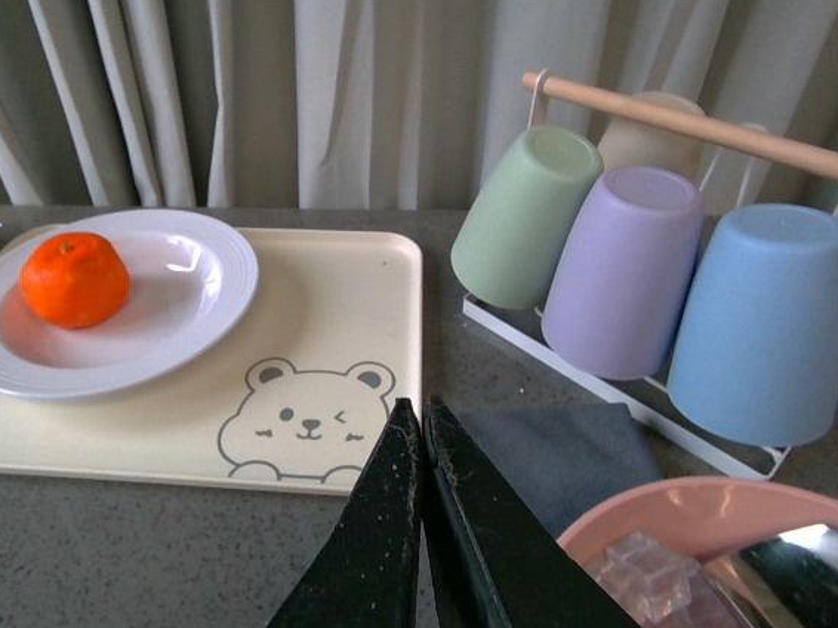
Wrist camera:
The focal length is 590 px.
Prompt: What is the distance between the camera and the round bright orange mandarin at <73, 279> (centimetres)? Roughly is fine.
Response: about 42 centimetres

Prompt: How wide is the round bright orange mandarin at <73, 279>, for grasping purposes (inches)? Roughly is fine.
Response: about 3 inches

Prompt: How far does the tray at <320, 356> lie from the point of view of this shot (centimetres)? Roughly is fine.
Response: about 43 centimetres

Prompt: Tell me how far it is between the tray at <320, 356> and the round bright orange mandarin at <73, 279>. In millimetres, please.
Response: about 186 millimetres

